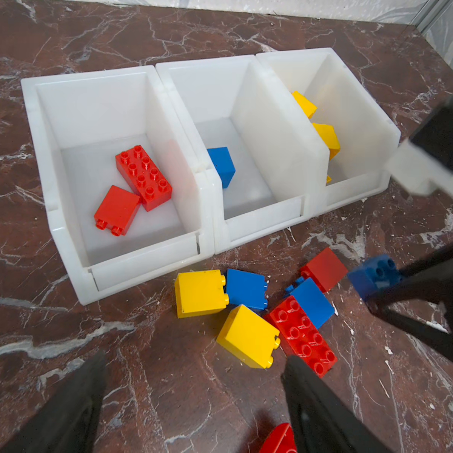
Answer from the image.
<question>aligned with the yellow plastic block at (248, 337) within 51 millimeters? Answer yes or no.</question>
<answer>No</answer>
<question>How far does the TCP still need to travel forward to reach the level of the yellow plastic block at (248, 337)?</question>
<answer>About 89 millimeters</answer>
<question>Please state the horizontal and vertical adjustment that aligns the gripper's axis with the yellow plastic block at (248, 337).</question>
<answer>47 millimeters to the right; 86 millimeters down</answer>
